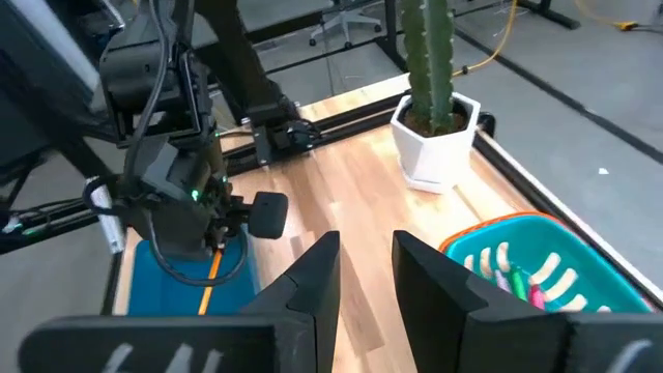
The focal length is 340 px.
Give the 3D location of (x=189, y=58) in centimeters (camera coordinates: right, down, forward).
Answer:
(-12.6, -10.9, 28.3)

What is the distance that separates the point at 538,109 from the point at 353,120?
1.86m

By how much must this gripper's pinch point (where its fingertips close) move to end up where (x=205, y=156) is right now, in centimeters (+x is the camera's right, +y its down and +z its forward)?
(-12.3, -4.4, 17.7)

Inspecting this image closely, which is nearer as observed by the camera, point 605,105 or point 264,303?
point 264,303

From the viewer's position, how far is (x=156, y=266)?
0.59 m

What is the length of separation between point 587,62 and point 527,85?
1.725 feet

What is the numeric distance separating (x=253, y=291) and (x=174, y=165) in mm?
327

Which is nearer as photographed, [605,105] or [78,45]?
[605,105]

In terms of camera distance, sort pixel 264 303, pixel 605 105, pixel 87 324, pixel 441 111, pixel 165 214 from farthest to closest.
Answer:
pixel 605 105 → pixel 441 111 → pixel 165 214 → pixel 264 303 → pixel 87 324

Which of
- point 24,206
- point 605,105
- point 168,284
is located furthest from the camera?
point 24,206

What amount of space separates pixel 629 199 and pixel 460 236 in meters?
1.67

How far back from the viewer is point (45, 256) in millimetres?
1871

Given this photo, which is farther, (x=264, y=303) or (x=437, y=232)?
(x=437, y=232)

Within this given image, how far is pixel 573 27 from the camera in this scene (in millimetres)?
2796

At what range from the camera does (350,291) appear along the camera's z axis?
20.26 inches

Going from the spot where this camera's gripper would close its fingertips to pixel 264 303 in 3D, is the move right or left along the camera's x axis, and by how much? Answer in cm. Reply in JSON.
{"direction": "left", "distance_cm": 2.4}

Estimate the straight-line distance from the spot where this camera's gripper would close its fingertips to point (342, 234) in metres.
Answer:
0.49

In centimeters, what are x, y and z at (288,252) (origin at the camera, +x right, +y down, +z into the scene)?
(-8.5, 11.4, 58.6)

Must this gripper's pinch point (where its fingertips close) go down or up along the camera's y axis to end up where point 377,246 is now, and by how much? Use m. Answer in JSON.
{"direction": "down", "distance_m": 0.081}

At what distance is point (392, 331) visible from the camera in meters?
0.46

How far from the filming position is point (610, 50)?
97.19 inches

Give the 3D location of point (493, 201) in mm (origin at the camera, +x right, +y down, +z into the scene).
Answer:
(274, 26, 586)

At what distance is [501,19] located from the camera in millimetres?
3112

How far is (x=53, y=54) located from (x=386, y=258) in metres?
3.15

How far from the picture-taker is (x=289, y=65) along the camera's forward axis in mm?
3078

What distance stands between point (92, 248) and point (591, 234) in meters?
2.24

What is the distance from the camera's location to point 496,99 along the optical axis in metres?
2.29
